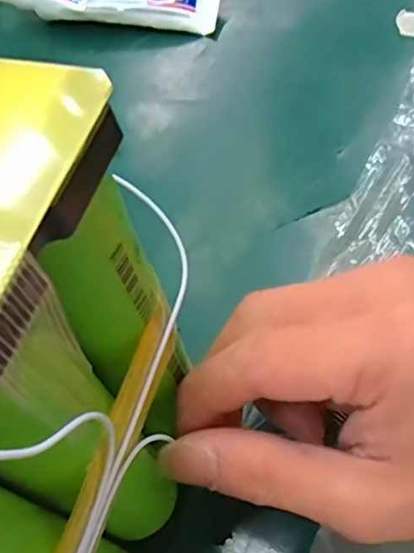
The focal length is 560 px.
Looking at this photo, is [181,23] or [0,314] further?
[181,23]

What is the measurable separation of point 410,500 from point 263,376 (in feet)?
0.17

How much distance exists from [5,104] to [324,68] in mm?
260

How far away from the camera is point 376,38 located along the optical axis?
13.17 inches

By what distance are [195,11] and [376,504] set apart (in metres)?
0.30

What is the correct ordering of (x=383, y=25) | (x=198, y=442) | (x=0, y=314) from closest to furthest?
1. (x=0, y=314)
2. (x=198, y=442)
3. (x=383, y=25)

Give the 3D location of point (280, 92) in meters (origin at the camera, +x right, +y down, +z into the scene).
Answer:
(0.043, -0.100, 0.342)

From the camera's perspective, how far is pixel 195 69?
35.4 centimetres

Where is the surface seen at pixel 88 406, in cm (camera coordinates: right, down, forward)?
(-2.6, 3.0, 12.4)

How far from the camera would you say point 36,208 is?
97 millimetres

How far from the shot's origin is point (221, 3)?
36.0 cm

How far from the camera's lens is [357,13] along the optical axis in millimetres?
351

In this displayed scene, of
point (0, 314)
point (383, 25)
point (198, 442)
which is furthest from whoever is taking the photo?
point (383, 25)

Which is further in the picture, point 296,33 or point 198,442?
point 296,33

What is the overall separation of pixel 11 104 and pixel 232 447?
0.10 m

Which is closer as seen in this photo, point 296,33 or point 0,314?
point 0,314

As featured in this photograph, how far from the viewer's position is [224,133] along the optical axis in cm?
35.2

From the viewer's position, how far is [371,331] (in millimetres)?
139

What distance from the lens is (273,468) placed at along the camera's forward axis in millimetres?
153

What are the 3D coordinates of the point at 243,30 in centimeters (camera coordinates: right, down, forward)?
(2.2, -13.6, 35.1)

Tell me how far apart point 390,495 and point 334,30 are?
0.941 ft

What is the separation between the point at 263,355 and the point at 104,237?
0.06 meters

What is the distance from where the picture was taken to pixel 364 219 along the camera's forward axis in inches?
10.21
